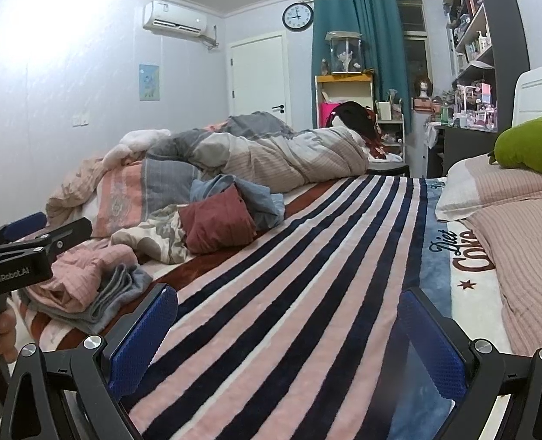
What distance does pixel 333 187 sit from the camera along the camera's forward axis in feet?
3.663

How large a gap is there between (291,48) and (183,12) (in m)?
1.454

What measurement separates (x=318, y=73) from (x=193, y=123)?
162.4 centimetres

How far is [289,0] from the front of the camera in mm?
2570

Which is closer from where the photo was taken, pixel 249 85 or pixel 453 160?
pixel 453 160

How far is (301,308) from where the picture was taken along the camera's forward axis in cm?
41.4

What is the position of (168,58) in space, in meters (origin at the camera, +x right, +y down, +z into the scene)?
(-1.219, -1.839, 2.491)

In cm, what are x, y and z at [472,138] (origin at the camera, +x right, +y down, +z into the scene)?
(107.0, -42.8, 106.5)

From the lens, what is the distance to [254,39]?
3018 mm

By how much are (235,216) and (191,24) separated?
10.188 ft

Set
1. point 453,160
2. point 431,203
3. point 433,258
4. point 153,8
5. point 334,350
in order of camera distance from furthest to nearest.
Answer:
point 153,8 → point 453,160 → point 431,203 → point 433,258 → point 334,350

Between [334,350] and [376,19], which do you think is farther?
[376,19]

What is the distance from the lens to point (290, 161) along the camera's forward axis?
3.401ft

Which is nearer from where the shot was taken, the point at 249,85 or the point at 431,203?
the point at 431,203

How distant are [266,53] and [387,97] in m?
1.705

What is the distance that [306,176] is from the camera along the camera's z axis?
110.5cm

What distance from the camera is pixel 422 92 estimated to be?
7.700 ft

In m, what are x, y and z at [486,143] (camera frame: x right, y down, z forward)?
(1.146, -0.402, 1.024)

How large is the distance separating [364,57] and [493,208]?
258.7cm

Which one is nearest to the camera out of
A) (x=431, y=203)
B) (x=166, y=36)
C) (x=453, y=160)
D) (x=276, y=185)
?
(x=431, y=203)

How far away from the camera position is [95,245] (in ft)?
2.143

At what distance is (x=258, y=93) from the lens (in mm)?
3314

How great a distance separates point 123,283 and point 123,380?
0.429 m
